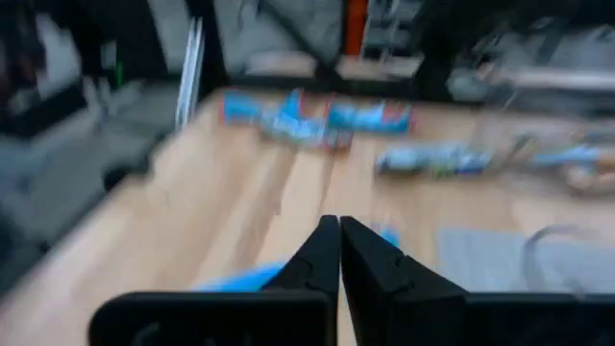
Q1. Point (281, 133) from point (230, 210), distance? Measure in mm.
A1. Looks like 133 mm.

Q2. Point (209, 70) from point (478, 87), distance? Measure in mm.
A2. Looks like 415 mm.

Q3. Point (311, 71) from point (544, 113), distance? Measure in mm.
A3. Looks like 346 mm.

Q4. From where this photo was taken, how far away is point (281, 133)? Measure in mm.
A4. Looks like 398 mm.

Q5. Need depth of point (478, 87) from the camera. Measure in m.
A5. Depth: 0.459 m.

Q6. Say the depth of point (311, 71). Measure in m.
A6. It's roughly 0.527 m from the lens.

